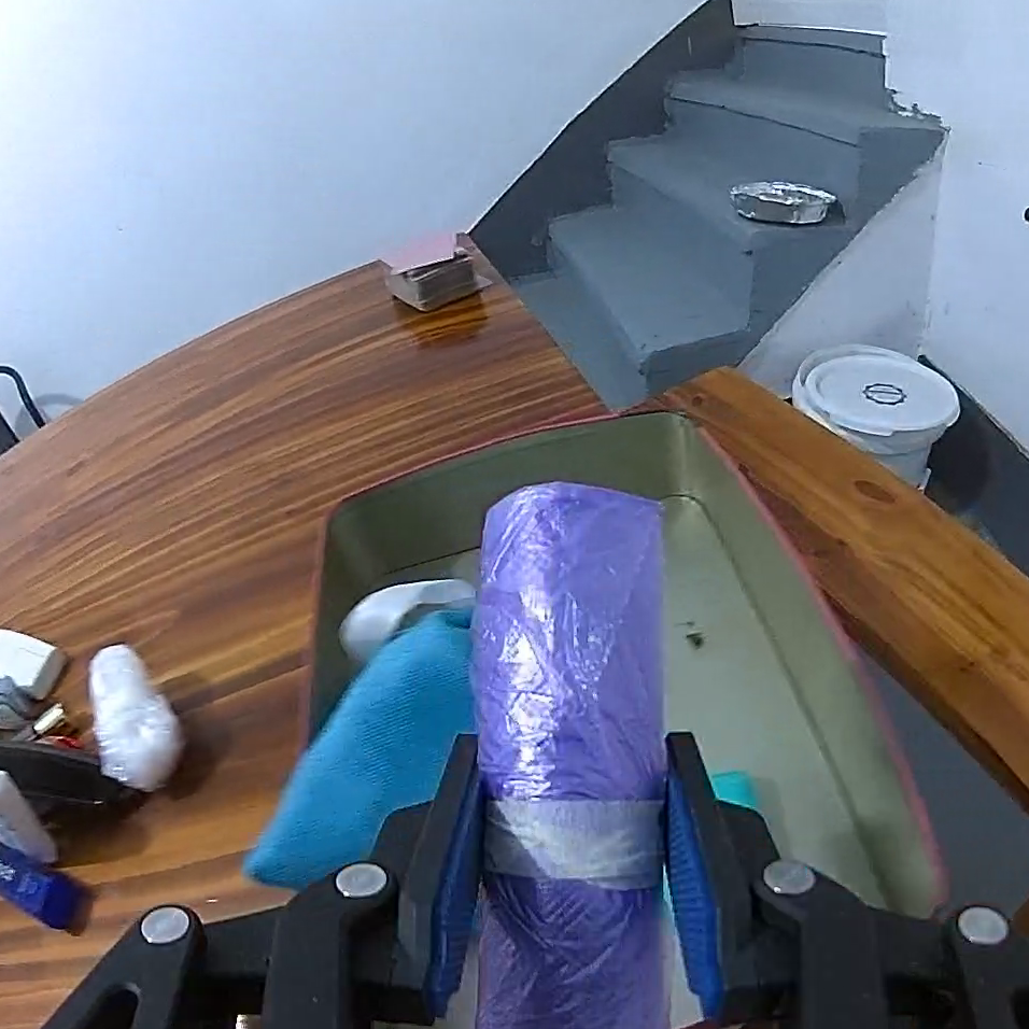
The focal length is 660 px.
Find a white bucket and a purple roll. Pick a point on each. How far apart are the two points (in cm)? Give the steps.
White bucket: pixel (891, 406), depth ≈ 103.5 cm
Purple roll: pixel (574, 1028), depth ≈ 8.5 cm
Gap in the image plane ≈ 67.8 cm
Depth gap = 103.5 - 8.5 = 95.0 cm
Straight-line distance = sqrt(gap in the image plane^2 + depth gap^2) = sqrt(67.8^2 + 95.0^2) = 116.7 cm
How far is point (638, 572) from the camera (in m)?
0.112
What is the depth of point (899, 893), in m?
0.175
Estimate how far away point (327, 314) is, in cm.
61.5
